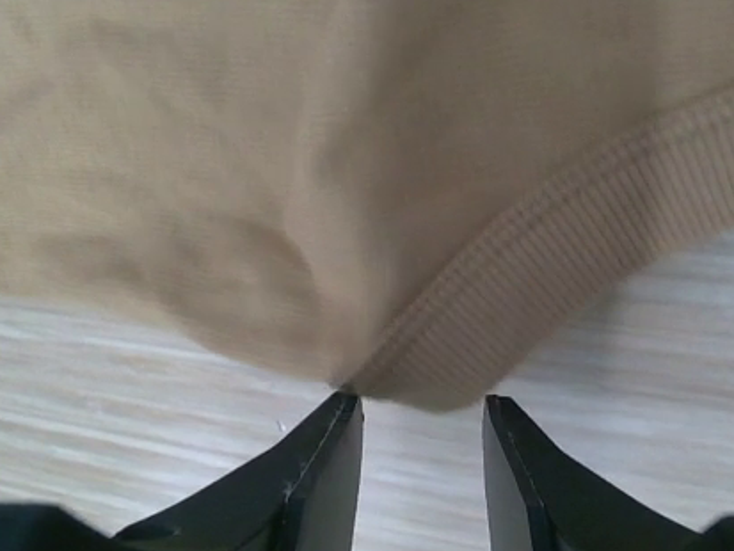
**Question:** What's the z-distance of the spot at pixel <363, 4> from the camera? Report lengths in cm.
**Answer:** It's about 12.8 cm away.

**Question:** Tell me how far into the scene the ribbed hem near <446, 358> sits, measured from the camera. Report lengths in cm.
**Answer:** Around 14.8 cm.

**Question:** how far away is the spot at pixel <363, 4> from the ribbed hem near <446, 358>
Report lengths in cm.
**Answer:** Around 7.1 cm.

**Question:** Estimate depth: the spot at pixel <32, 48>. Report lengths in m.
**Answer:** 0.170 m from the camera.

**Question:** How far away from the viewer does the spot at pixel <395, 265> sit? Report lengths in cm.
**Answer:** 14.5 cm.

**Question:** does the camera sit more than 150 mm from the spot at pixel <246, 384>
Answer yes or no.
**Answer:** yes

